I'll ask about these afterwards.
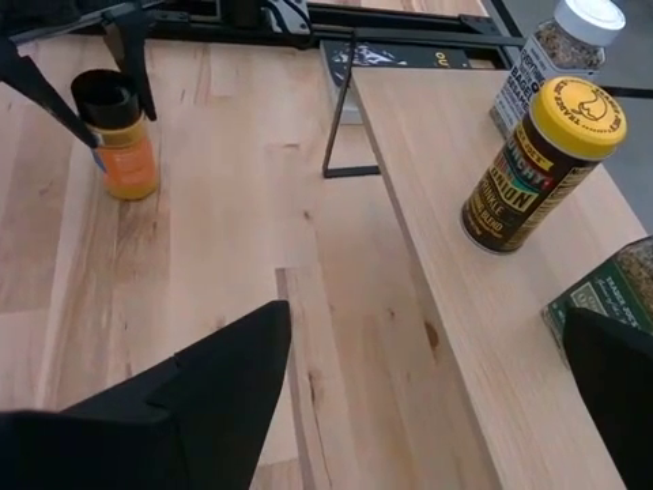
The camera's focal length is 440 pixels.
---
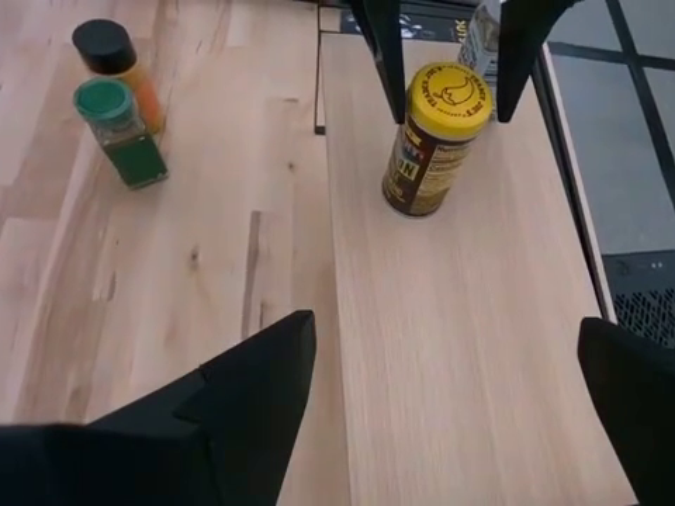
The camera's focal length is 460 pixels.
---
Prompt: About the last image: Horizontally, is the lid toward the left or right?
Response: right

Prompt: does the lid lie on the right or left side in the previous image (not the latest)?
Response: right

